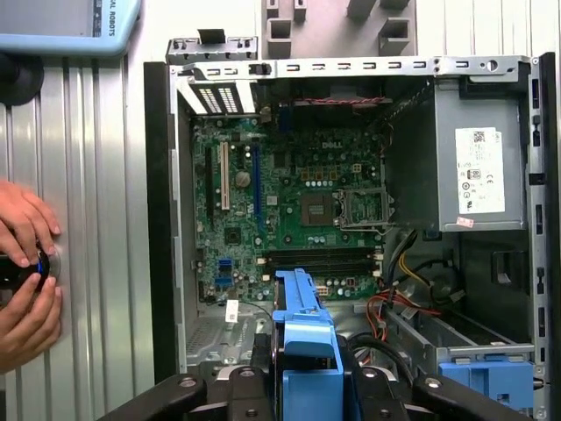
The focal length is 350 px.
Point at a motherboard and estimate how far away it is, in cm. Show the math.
Pixel: (287, 201)
Edges: (196, 209), (388, 207)
Apparent size = √((388 - 196)² + (209 - 207)²) = 192 px
True size ≈ 24.4 cm
Depth = focal length × true size / apparent size = 350 × 24.4 / 192 = 44.5 cm
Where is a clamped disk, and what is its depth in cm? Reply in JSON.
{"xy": [14, 275], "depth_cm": 41.8}
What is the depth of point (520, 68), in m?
0.303
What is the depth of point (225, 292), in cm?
45.1
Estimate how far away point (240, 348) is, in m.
0.336
